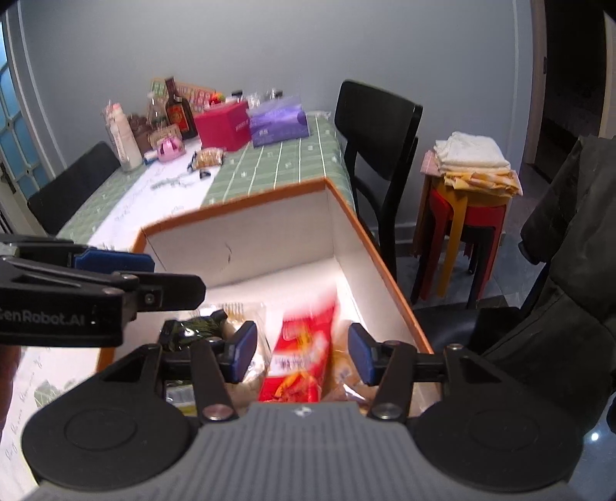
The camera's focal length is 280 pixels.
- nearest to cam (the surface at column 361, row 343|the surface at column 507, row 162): surface at column 361, row 343
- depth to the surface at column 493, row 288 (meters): 1.133
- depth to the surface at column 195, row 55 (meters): 0.773
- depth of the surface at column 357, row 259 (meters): 0.252
